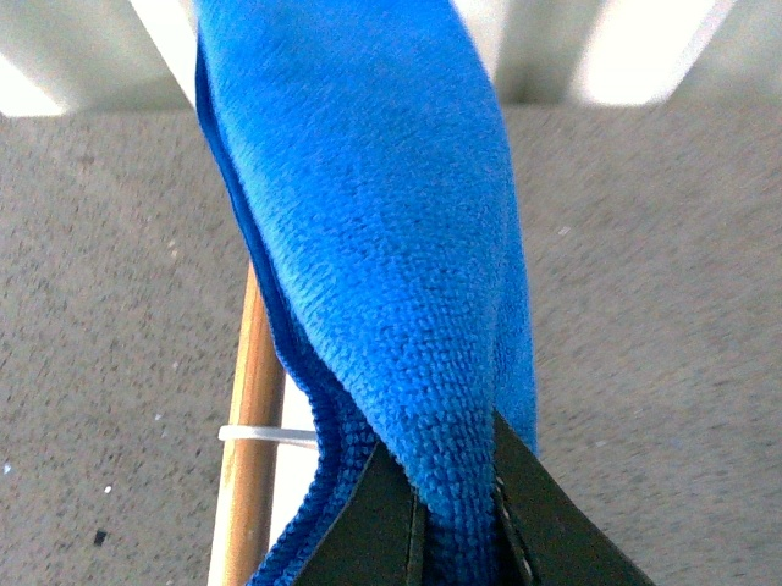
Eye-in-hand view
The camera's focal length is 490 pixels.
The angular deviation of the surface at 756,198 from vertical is 90 deg.
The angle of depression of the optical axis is 66 deg.
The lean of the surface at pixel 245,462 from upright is 73 deg.
